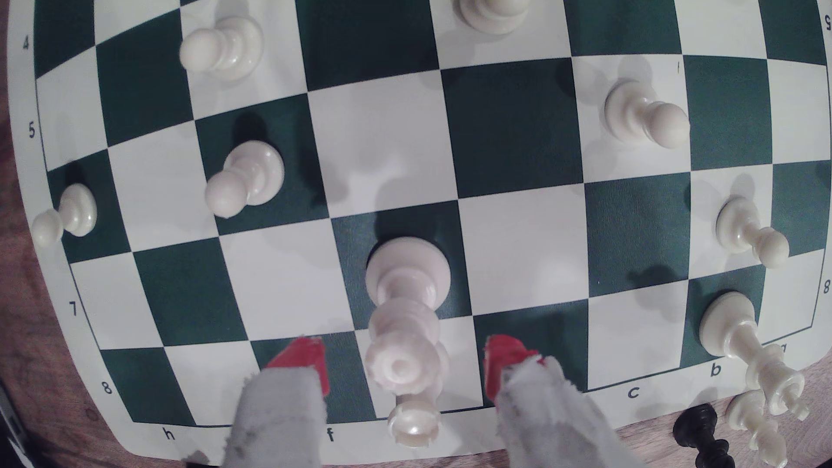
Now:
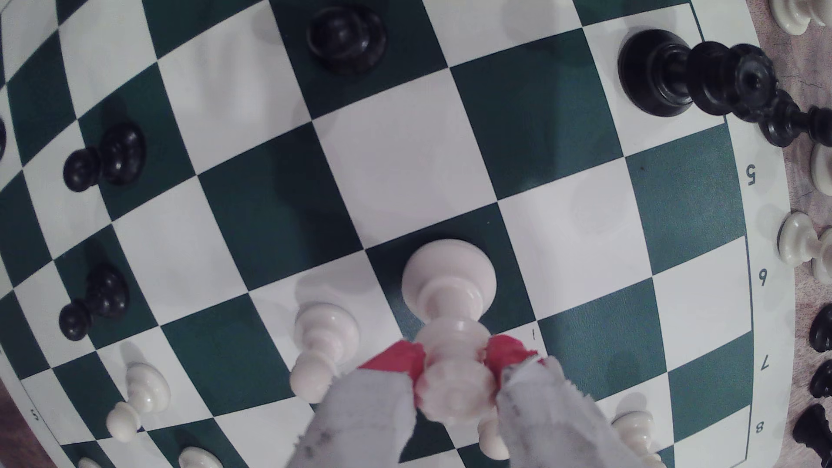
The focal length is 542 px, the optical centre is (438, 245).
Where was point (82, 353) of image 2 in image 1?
[155, 15]
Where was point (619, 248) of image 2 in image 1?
[746, 23]
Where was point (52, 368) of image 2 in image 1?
[95, 46]
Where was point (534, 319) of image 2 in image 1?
[681, 53]
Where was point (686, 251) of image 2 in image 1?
[790, 53]
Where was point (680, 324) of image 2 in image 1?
[785, 117]
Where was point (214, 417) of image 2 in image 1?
[305, 93]
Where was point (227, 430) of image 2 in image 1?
[315, 114]
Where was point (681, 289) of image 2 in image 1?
[786, 84]
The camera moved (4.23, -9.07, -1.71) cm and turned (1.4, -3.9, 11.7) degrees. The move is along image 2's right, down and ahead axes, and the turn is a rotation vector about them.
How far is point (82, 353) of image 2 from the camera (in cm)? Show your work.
In image 1: (155, 15)
Lens distortion: too large to triangulate
Depth: about 15.4 cm
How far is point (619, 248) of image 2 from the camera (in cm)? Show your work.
In image 1: (746, 23)
Lens distortion: too large to triangulate
Depth: about 14.5 cm
